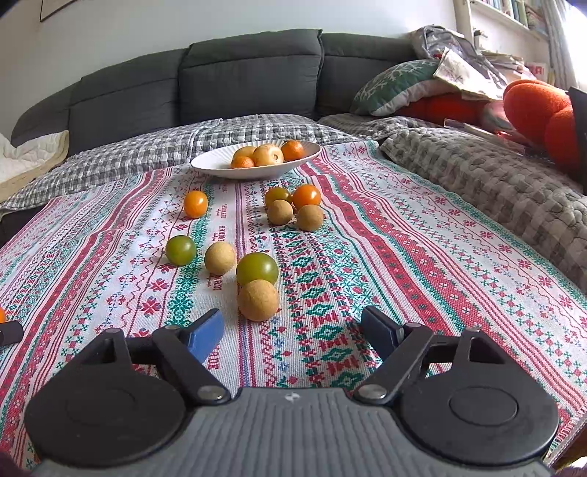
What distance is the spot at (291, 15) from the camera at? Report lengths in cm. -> 96.5 centimeters
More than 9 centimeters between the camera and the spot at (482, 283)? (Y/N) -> Y
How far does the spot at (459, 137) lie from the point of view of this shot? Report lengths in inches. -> 15.8 inches
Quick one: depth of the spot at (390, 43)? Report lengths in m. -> 0.902 meters
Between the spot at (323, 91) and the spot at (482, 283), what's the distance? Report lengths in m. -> 1.035 meters
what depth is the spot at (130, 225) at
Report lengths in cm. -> 30.6 centimeters
